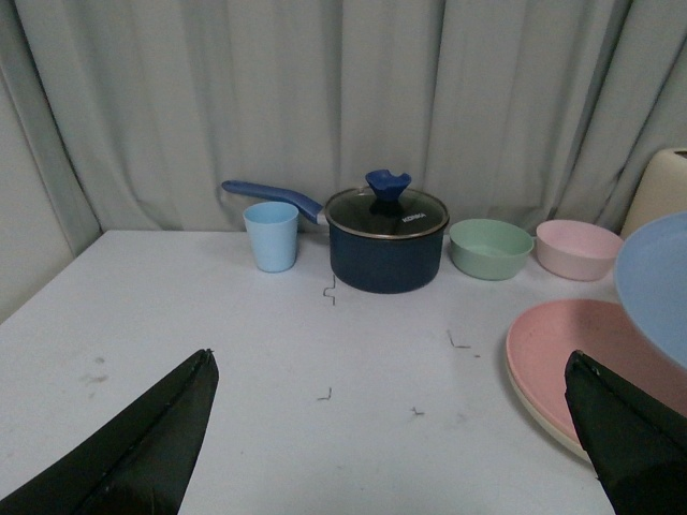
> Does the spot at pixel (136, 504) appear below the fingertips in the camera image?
Yes.
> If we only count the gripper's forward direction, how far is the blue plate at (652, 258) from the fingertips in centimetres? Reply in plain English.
Looks like 28.1 centimetres.
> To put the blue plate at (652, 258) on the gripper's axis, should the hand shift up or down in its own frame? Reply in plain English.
The gripper should go down.
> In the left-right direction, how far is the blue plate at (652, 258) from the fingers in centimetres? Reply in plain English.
It comes to 29.1 centimetres to the right.
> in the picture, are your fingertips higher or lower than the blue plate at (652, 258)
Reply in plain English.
The fingertips are lower in the picture.
